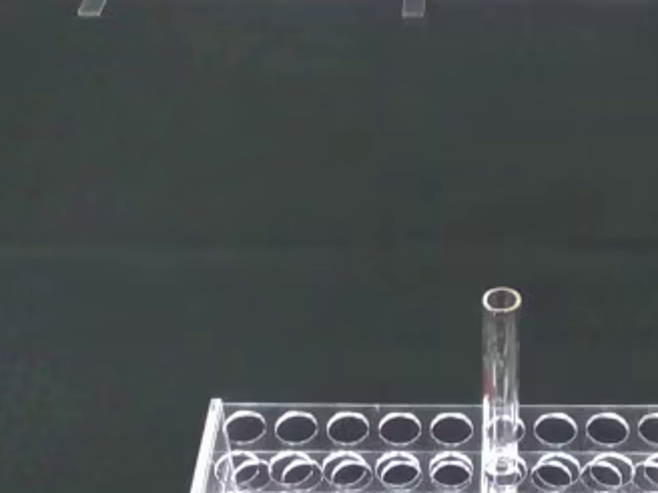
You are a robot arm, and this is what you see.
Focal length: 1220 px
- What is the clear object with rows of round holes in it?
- A test tube rack
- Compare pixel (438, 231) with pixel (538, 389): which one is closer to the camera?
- Pixel (538, 389).
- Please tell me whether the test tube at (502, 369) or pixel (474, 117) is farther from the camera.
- Pixel (474, 117).
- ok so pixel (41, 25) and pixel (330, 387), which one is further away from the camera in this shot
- Pixel (41, 25).
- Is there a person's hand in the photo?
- No, there is no hand in view.
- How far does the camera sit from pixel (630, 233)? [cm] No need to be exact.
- 77 cm.
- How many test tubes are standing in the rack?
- Just one
